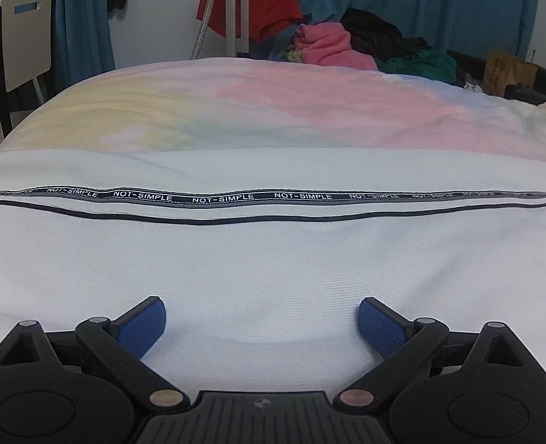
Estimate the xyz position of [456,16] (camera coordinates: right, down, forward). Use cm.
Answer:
(97.4, -107.8, 124.9)

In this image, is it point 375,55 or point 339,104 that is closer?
point 339,104

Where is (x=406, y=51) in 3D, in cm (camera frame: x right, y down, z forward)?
(55.3, -69.5, 111.5)

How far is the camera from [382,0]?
49.59 inches

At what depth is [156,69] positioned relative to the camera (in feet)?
1.754

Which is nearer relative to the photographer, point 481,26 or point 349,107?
point 349,107

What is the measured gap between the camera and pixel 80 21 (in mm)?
1266

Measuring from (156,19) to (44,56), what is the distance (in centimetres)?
65.5

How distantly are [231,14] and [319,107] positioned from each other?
2.657ft

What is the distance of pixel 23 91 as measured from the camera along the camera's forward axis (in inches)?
54.48

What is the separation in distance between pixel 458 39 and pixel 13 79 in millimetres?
2089

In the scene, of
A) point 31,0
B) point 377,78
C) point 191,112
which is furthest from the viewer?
point 31,0

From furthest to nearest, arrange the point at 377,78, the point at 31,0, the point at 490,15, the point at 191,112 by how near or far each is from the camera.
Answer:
the point at 490,15, the point at 31,0, the point at 377,78, the point at 191,112

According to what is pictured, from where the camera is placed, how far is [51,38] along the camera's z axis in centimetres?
101.4

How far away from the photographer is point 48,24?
94.4 cm

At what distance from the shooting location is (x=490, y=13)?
3.950 feet

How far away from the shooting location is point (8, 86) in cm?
84.3

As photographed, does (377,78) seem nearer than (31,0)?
Yes

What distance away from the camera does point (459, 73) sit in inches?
40.78

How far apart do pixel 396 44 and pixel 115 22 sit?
1441mm

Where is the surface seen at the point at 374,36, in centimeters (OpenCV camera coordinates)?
(43.6, -78.5, 116.6)

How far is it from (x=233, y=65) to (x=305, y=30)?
2.875 feet

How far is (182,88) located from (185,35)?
1.305 m
